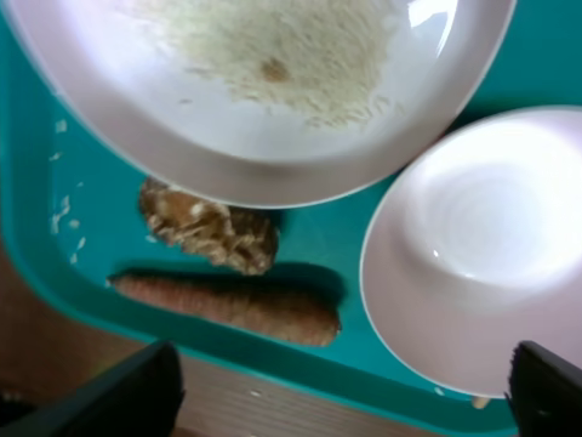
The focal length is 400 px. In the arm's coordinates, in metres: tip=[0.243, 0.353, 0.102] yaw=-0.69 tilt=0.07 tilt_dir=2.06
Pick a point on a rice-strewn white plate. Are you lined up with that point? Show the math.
Rice-strewn white plate: pixel (239, 153)
Going straight down, the gripper lands at: (359, 205)
Offset right in the image ≈ -0.054 m
Offset up in the image ≈ 0.026 m
Image right, in the arm's axes = (cos(yaw), sin(yaw)) = (cos(-0.69), sin(-0.69)) = (0.771, -0.637)
Image up, in the arm's axes = (-sin(yaw), cos(yaw)) = (0.637, 0.771)
Move = offset right · image right + offset up · image up = -0.054 · (0.771, -0.637) + 0.026 · (0.637, 0.771) = (-0.025, 0.054) m
Goal = tip + move = (0.243, 0.353) + (-0.025, 0.054) = (0.218, 0.407) m
Length of the move = √((-0.025)² + 0.054²) = 0.060 m
Lined up (within 0.02 m)? 0.060 ≥ 0.02, so no
